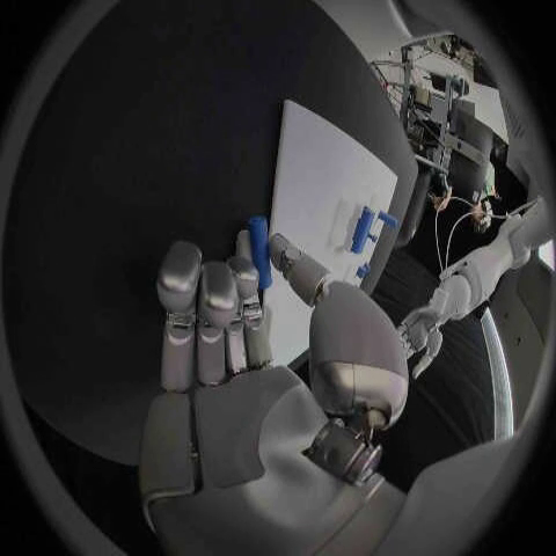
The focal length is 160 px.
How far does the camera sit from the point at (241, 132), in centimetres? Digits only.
9.0
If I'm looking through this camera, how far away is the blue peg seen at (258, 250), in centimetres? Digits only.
12.5
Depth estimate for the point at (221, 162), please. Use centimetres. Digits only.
9.4
